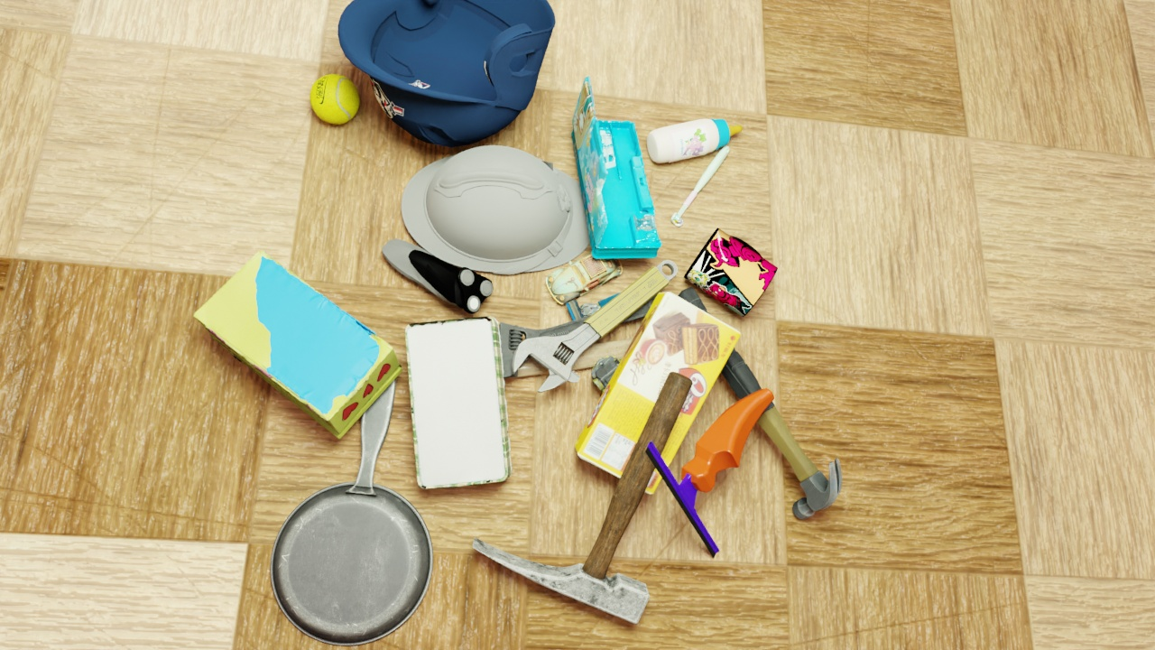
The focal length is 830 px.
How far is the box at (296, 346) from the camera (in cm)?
100.9
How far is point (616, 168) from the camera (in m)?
1.061
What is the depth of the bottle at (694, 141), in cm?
120.9
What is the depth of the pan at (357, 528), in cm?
99.8
